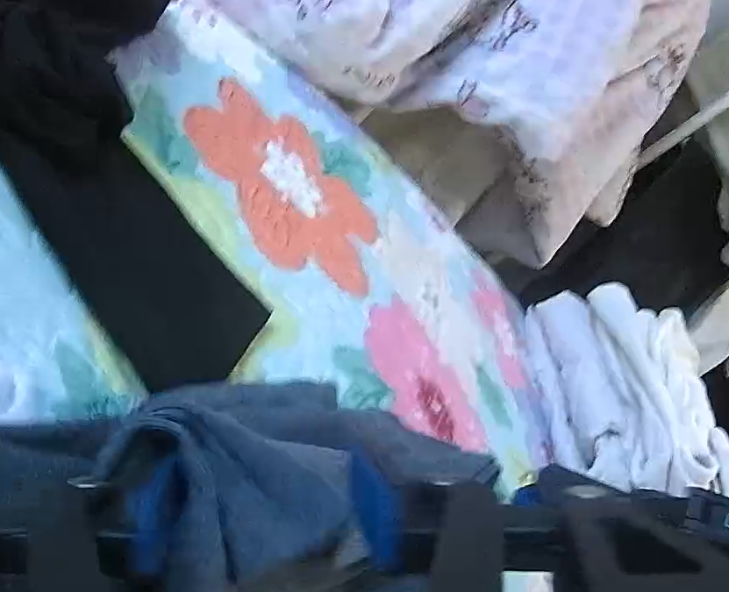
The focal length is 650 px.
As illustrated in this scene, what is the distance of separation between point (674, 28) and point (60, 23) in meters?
0.882

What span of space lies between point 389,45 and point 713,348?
1.071 meters

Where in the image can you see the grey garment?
[243, 503]

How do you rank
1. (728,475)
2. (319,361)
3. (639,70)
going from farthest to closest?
(639,70) → (728,475) → (319,361)

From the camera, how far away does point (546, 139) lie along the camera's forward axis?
0.666 m

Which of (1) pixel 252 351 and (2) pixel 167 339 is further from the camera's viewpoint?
(1) pixel 252 351

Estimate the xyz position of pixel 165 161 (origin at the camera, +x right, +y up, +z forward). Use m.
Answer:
(-0.102, 0.071, 0.327)

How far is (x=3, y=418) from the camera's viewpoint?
0.177 m

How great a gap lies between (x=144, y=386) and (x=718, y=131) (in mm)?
1152

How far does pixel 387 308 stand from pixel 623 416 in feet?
1.159

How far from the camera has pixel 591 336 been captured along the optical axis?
0.723m

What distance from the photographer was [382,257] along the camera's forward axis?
49.1 cm

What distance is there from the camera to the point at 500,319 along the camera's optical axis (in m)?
0.711

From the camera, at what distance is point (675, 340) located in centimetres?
73.8

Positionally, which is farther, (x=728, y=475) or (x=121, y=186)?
(x=728, y=475)

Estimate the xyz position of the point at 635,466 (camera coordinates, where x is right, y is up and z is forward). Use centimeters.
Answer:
(28.3, -17.0, 61.9)

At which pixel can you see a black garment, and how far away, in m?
[41, 47], 0.232 m

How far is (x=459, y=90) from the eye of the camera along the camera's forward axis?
675 mm

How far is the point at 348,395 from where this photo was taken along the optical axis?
1.129 ft

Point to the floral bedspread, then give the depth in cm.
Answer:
[278, 196], 41.1 cm
